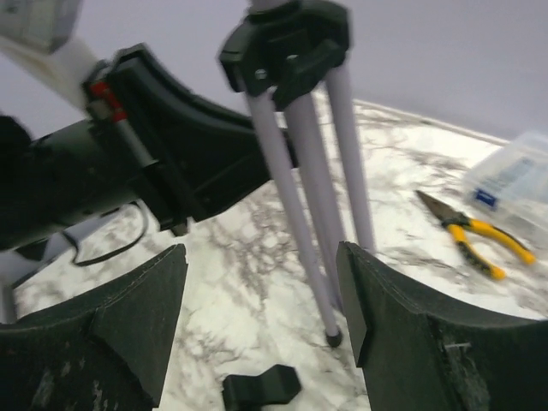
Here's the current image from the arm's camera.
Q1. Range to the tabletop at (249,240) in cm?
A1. 50.7 cm

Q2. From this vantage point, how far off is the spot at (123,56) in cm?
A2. 18.2 cm

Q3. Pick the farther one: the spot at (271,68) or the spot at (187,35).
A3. the spot at (187,35)

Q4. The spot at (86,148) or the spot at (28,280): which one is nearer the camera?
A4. the spot at (86,148)

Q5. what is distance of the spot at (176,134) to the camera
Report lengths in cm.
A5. 18.7 cm

